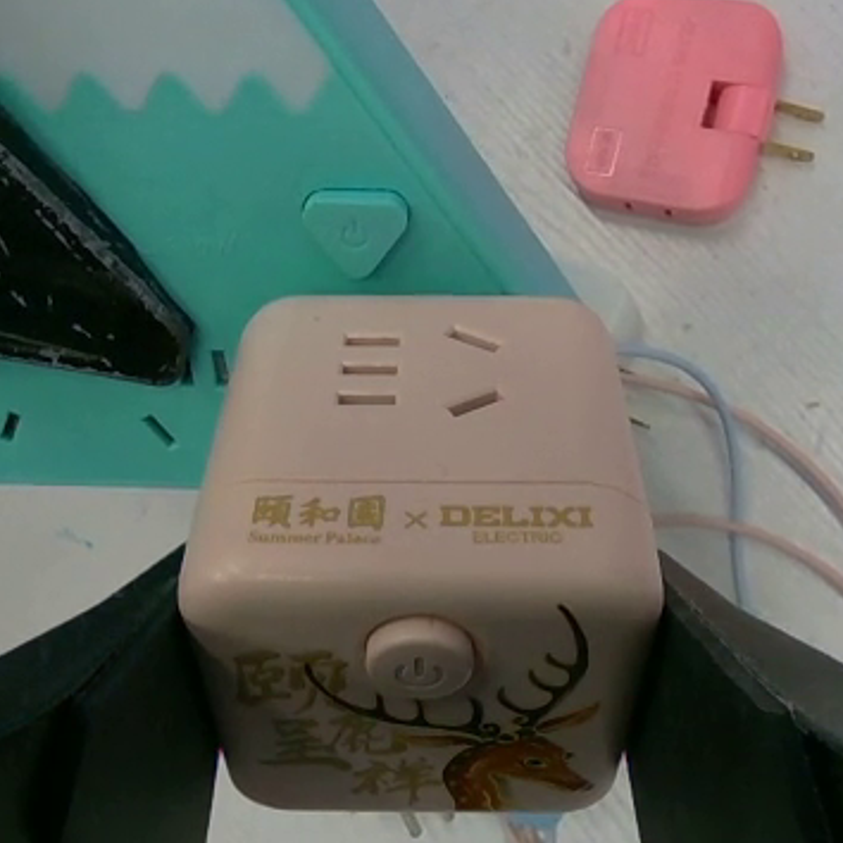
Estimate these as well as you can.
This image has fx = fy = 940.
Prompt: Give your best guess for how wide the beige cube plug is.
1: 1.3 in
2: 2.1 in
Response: 2

